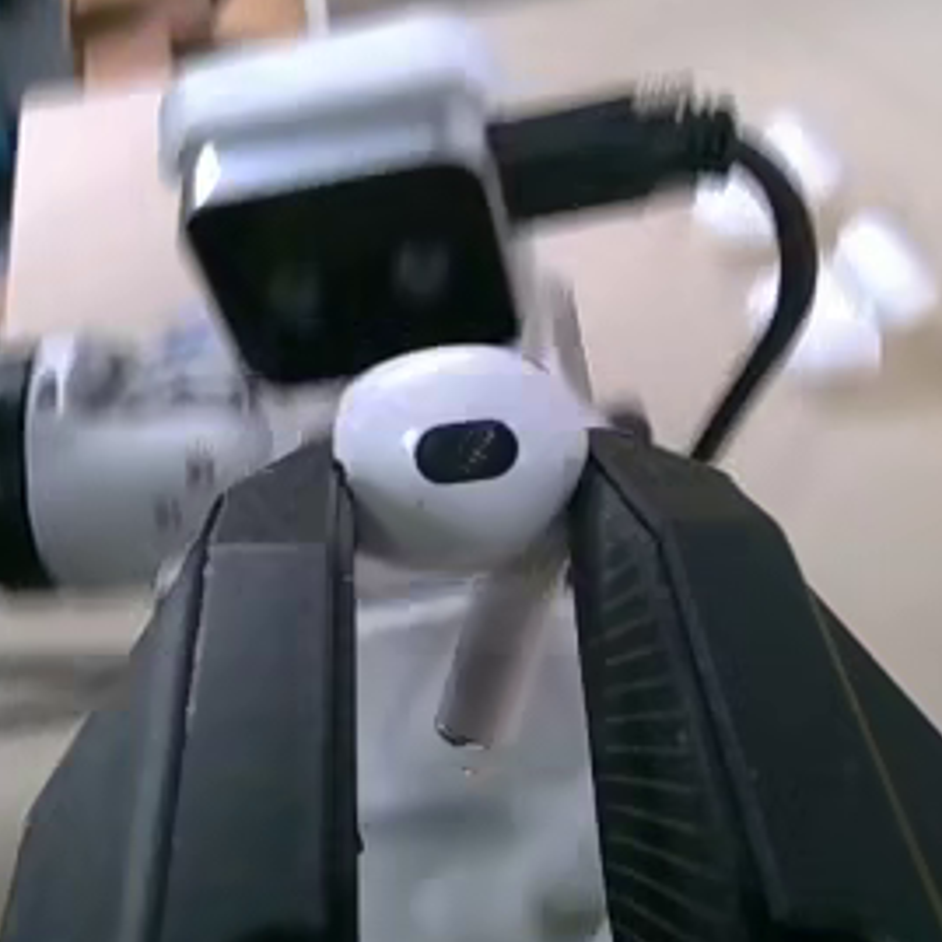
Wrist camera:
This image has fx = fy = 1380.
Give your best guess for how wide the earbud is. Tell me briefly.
Just about 1.7 cm.

